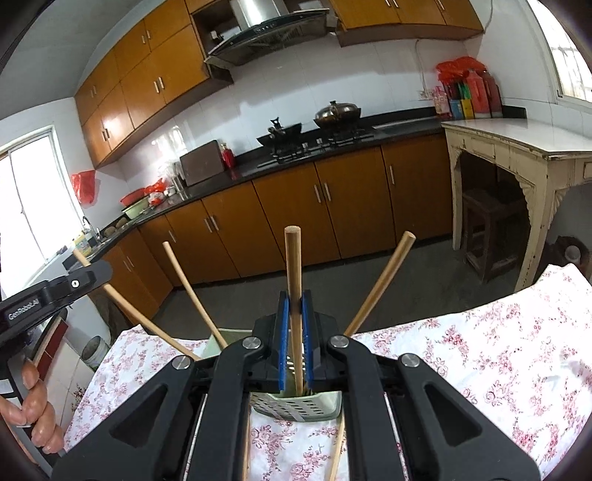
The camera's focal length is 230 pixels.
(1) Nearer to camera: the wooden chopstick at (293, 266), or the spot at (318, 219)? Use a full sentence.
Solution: Between the wooden chopstick at (293, 266) and the spot at (318, 219), the lens is nearest to the wooden chopstick at (293, 266).
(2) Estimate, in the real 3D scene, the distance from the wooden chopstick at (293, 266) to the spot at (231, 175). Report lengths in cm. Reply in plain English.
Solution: Straight-line distance, the wooden chopstick at (293, 266) to the spot at (231, 175): 149.2 centimeters.
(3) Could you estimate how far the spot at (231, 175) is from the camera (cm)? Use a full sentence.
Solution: Measured from the camera, the spot at (231, 175) is 146.0 centimeters away.
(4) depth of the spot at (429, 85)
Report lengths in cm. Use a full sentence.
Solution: From the viewpoint of this photo, the spot at (429, 85) is 122.8 centimeters away.
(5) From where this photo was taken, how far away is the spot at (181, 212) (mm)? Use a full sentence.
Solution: The estimated depth of the spot at (181, 212) from the camera is 1435 millimeters.
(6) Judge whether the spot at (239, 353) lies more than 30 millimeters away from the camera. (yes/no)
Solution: yes
